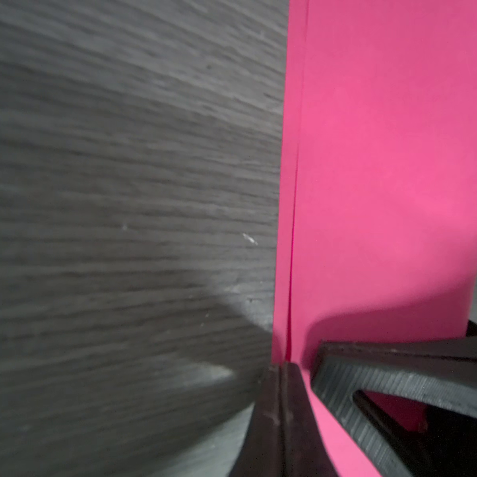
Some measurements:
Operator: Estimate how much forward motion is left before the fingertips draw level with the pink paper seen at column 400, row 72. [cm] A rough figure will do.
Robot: 4cm
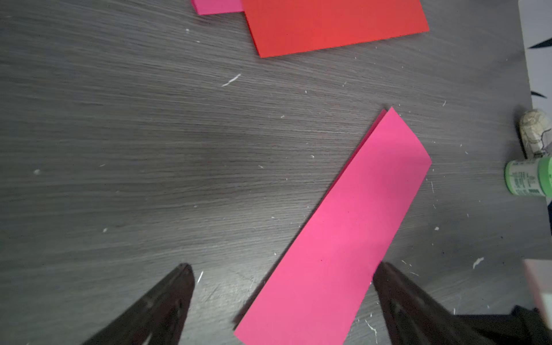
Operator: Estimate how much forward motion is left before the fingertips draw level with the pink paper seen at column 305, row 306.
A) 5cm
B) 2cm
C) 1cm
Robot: A
